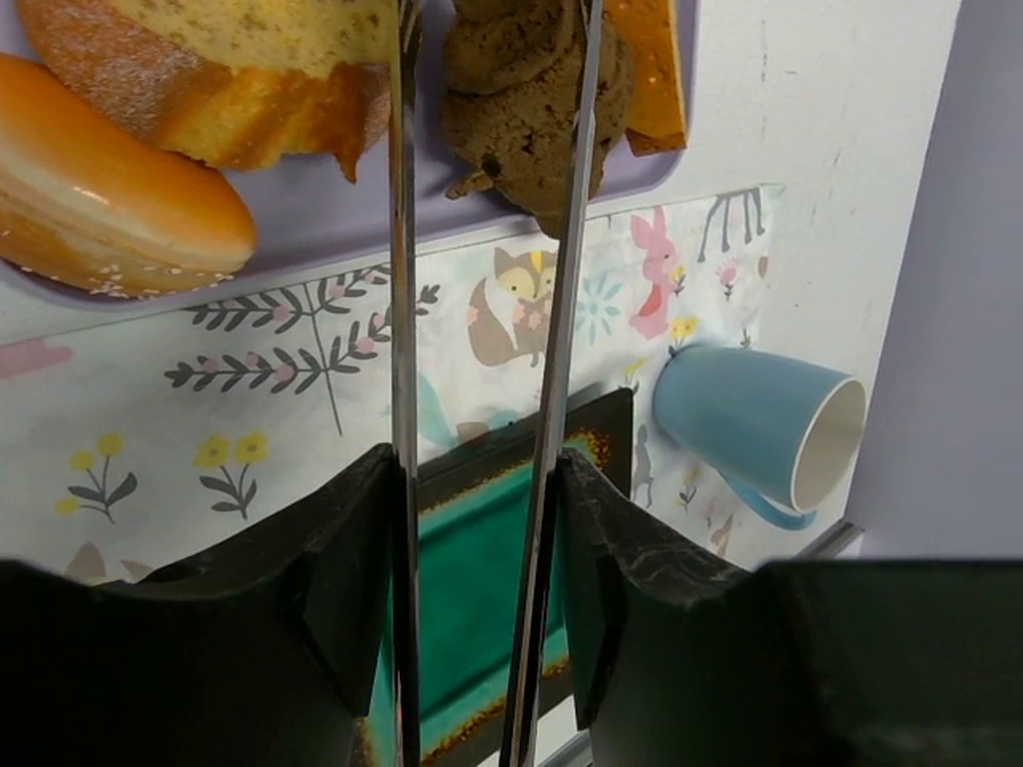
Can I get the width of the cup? Roughly 3.1 inches.
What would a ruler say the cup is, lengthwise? Roughly 4.8 inches.
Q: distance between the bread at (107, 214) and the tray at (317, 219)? Roughly 3.5 inches.
